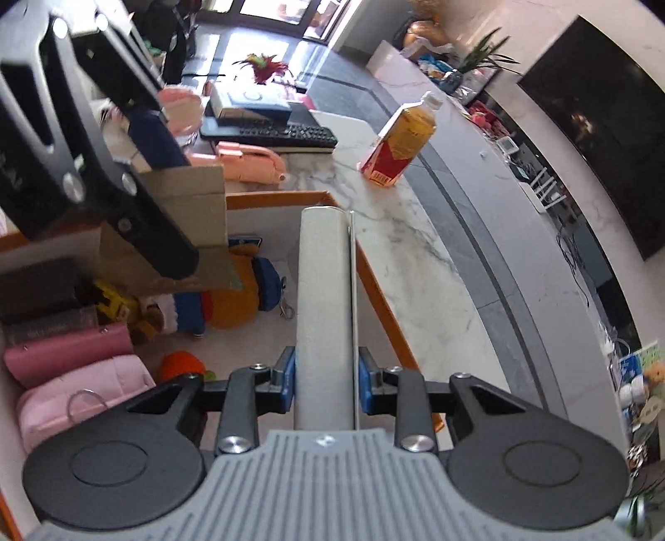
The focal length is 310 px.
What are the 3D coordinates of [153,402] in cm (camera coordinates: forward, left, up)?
(7.3, 4.9, -3.4)

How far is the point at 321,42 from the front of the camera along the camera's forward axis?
2.010 meters

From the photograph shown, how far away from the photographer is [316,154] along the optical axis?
47.0 cm

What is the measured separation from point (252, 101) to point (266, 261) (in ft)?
0.955

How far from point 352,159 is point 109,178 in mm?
488

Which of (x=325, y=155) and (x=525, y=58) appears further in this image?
(x=525, y=58)

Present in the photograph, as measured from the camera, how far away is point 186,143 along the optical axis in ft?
1.161

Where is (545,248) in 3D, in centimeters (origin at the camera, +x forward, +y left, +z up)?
(123.2, -105.2, 15.2)

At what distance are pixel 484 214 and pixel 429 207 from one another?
1.362 ft

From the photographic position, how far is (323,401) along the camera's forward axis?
0.369 ft

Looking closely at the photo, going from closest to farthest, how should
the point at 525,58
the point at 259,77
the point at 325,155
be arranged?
the point at 325,155 < the point at 259,77 < the point at 525,58

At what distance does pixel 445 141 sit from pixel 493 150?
0.325m

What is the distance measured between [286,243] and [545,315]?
149.0cm

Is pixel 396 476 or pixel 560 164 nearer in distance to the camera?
pixel 396 476

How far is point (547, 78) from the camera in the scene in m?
1.094

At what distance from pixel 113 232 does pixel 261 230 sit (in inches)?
6.07

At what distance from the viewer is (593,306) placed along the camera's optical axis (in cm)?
114.2

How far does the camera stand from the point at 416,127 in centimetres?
40.2

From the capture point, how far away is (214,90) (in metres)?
0.388

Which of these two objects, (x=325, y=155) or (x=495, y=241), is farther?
(x=495, y=241)

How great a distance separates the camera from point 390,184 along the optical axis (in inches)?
19.52

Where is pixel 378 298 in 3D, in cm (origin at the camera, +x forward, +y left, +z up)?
(22.9, -3.8, -1.4)

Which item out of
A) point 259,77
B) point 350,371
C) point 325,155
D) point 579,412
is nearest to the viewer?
point 350,371
